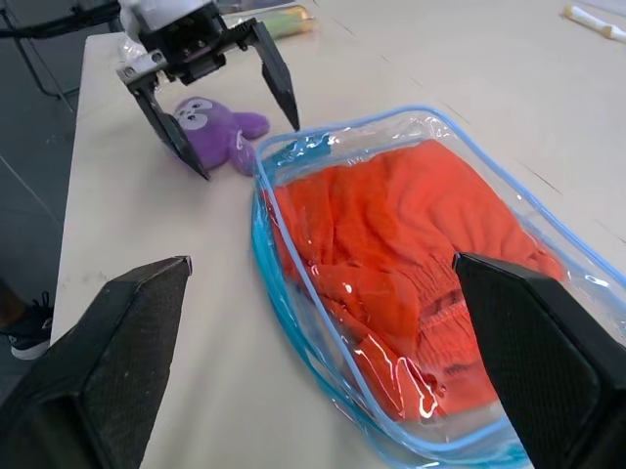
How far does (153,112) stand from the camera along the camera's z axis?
26.8 cm

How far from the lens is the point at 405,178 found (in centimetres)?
28.8

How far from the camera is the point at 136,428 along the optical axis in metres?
0.07

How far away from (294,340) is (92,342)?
0.548ft

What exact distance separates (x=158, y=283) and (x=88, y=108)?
1.487 ft

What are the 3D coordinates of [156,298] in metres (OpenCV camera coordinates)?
(-0.031, 0.013, 0.080)

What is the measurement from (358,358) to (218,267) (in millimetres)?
115

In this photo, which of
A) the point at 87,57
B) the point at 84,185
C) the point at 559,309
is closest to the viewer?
the point at 559,309

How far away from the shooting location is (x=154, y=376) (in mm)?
77

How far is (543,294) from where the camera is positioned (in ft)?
0.23

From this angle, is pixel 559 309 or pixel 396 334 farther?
pixel 396 334

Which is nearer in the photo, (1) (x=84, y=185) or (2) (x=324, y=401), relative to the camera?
(2) (x=324, y=401)

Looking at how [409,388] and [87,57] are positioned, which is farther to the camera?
[87,57]

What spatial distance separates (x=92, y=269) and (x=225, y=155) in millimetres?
143

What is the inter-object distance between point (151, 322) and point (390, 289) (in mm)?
158

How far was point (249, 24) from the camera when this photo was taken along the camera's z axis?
264mm

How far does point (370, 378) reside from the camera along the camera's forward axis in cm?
19.4

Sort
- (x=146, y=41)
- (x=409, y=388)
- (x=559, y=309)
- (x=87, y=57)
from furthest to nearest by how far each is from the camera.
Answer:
(x=87, y=57) > (x=146, y=41) > (x=409, y=388) > (x=559, y=309)

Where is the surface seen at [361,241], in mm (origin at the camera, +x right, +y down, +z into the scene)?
(35, 4, 247)

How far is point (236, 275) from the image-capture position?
0.26 meters

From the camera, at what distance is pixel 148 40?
0.24 metres

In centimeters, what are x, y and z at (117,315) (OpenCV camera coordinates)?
(-3.3, 1.4, 6.6)

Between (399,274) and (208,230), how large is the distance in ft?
0.48
